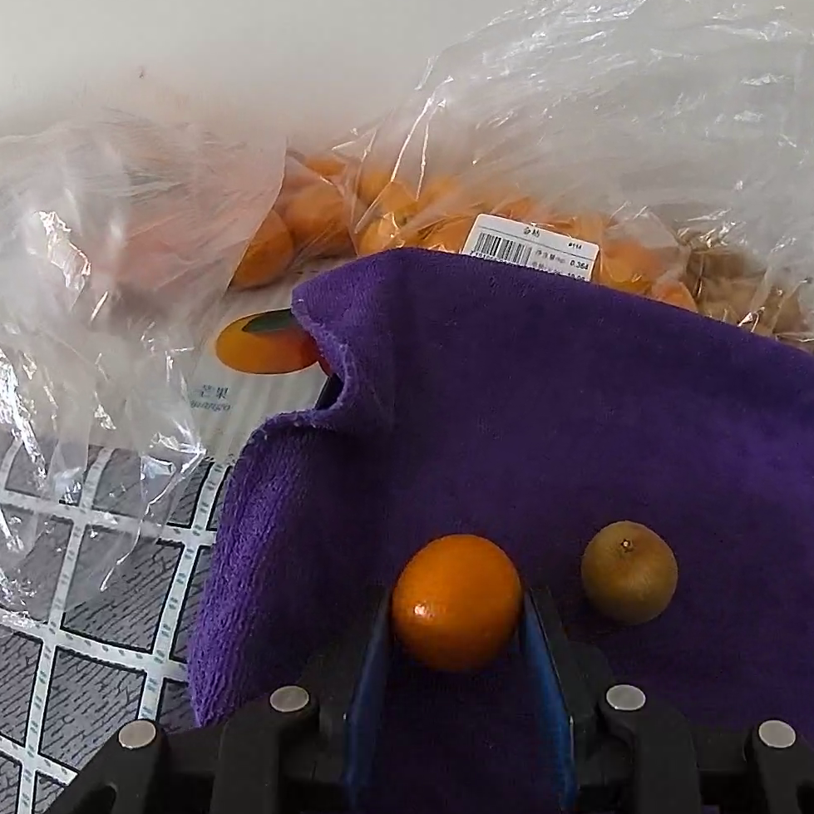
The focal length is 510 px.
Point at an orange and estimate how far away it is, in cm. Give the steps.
Location: (456, 601)
Edges: (456, 535), (456, 671)
Size in the image = 671 - 535 = 136 px
Real size: about 3.1 cm
Distance from the camera = focal length * real size / size in the image = 510 * 3.1 / 136 = 11.6 cm
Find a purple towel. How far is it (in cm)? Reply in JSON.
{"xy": [530, 410], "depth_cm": 17.9}
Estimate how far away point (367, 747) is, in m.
0.075
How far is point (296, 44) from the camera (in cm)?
20.1
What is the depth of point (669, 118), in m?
0.200
